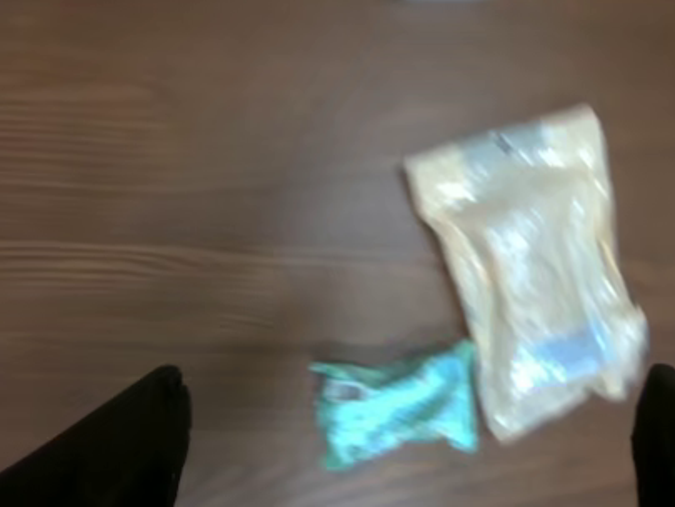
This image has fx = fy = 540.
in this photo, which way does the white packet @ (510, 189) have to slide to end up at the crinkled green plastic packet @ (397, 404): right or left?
left
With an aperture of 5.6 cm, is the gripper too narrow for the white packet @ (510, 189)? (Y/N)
Y
